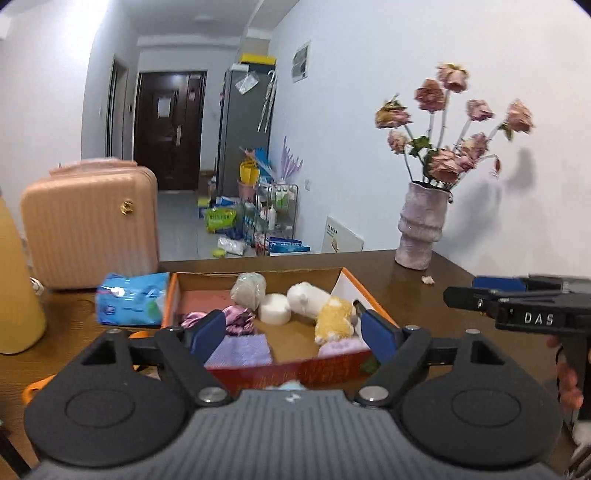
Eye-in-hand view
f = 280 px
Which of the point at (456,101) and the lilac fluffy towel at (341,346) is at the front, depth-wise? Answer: The lilac fluffy towel at (341,346) is the nearer one.
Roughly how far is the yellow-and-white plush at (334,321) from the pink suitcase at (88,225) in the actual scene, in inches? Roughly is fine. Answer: About 19 inches, straight-line.
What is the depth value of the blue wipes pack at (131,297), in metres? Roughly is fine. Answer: 0.40 metres from the camera.
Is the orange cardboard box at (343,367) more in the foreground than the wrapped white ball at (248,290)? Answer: Yep.
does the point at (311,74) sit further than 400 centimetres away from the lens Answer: Nope.
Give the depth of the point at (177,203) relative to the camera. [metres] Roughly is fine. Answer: Somewhere near 3.75 metres.
